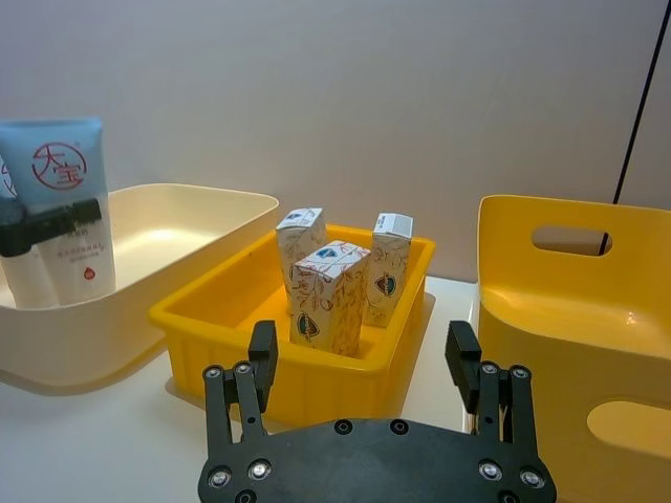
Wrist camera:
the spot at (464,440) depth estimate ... 0.11 m
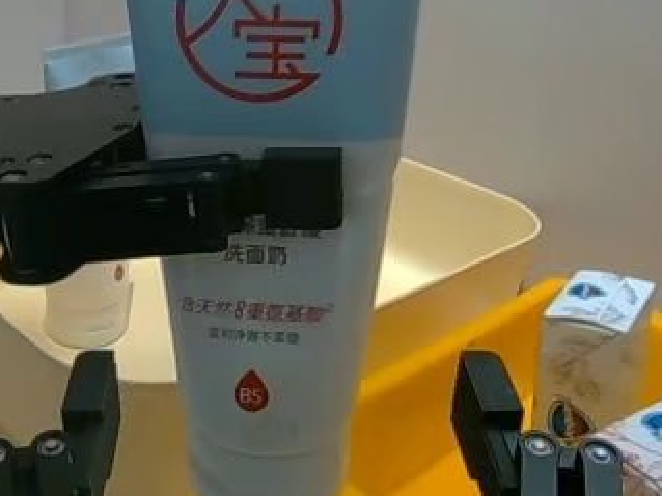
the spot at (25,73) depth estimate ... 0.81 m
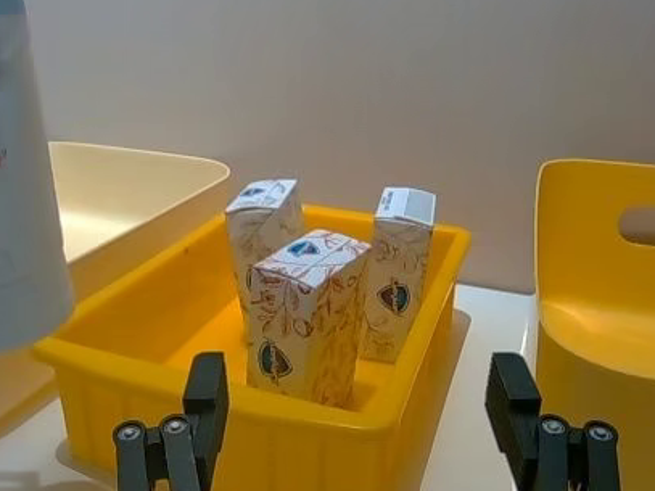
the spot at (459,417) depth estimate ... 0.37 m
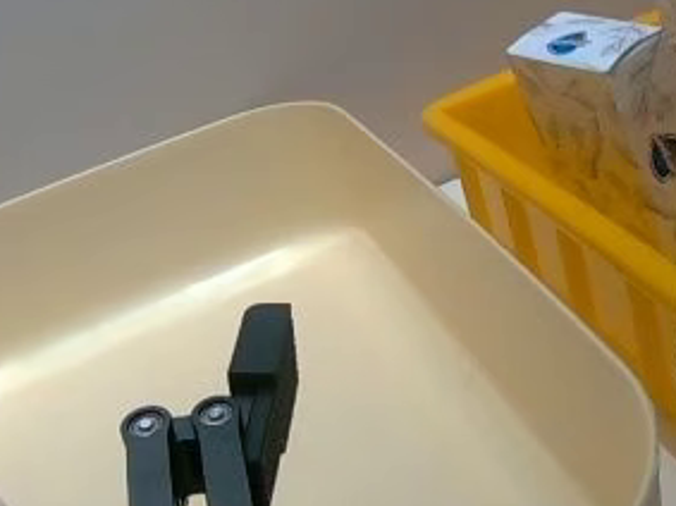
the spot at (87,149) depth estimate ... 0.47 m
